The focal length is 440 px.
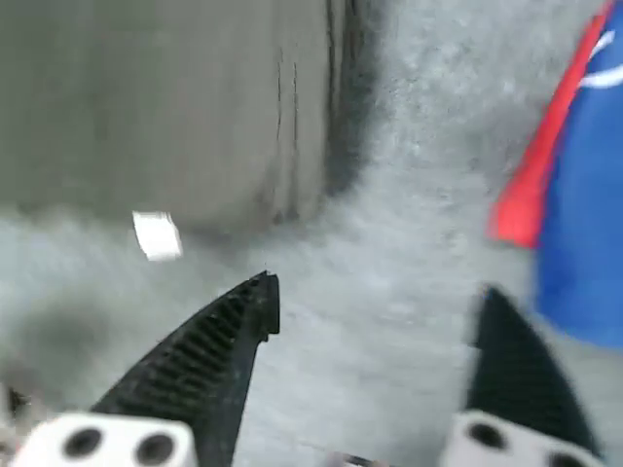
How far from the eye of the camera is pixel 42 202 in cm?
22.5

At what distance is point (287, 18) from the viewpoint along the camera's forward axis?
0.185 metres

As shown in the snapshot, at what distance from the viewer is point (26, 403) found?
26.4 cm

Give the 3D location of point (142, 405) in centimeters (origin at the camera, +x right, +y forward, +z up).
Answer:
(-3.1, 8.3, -3.3)

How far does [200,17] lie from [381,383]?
197mm

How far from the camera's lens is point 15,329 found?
0.250m

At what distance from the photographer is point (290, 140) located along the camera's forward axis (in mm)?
200

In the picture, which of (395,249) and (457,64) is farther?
(395,249)

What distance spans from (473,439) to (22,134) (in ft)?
0.761

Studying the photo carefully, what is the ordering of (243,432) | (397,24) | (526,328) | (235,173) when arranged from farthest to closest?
(243,432) → (235,173) → (397,24) → (526,328)

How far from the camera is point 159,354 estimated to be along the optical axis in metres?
0.097

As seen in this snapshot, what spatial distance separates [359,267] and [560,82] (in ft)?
0.378

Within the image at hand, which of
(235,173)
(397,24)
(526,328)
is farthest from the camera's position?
(235,173)

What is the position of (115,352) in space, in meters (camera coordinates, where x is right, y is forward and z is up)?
(-0.107, 0.247, -0.069)

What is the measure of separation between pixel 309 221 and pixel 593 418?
0.177 meters

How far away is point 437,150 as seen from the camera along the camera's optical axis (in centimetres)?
19.4

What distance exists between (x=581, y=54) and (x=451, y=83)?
4.7 cm

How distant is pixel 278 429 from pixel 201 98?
7.18 inches

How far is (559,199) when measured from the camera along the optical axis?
0.156m

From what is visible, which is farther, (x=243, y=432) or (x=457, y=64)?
(x=243, y=432)

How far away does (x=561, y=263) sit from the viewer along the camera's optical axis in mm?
160

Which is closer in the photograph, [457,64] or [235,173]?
[457,64]

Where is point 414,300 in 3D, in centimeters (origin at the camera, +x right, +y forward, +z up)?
(5.3, 21.7, -3.5)
